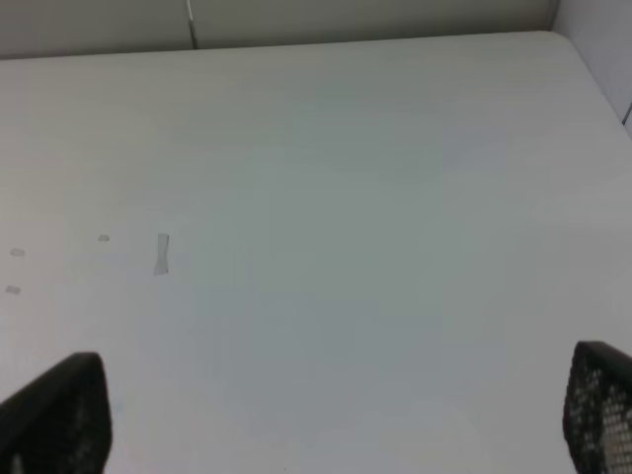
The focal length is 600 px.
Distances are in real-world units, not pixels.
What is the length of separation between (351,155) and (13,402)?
0.475 metres

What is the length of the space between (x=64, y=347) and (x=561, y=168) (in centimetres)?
43.1

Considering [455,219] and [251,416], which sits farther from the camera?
[455,219]

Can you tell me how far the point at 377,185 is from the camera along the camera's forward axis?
1.723ft

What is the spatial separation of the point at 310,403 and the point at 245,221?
16.9cm

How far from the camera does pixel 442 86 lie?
0.620 meters

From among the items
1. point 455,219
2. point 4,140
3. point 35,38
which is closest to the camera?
point 455,219

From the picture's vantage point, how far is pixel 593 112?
59.3cm

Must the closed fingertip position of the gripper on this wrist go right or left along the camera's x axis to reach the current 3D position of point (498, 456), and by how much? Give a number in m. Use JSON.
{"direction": "right", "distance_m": 0.107}

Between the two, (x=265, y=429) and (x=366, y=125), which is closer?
(x=265, y=429)

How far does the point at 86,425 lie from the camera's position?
11.1 centimetres

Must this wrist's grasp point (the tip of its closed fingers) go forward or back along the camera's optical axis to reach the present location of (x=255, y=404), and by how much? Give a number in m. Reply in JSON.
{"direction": "forward", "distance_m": 0.272}

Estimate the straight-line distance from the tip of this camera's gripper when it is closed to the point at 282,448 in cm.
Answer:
27.3

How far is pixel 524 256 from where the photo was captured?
0.472 m

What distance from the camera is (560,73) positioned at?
0.635m

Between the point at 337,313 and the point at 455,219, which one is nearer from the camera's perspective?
the point at 337,313

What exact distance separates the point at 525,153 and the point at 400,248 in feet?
0.551

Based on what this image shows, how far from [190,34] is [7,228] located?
0.956ft

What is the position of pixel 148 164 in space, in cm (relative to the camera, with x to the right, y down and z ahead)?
(-15.2, -6.5, 54.1)

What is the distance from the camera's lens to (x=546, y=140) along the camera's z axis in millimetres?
564

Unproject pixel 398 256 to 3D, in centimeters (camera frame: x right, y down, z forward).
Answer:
(6.3, 1.5, 47.3)

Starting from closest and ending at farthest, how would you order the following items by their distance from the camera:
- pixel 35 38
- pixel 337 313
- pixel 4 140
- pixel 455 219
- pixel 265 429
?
1. pixel 265 429
2. pixel 337 313
3. pixel 455 219
4. pixel 4 140
5. pixel 35 38

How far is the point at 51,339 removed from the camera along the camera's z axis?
42.4 centimetres

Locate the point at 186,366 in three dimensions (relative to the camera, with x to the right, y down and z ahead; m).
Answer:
(-0.090, 0.088, 0.410)

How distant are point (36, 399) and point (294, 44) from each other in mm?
629

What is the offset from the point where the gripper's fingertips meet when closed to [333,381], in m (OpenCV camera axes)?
(0.007, 0.067, 0.282)

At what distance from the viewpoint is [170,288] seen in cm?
45.2
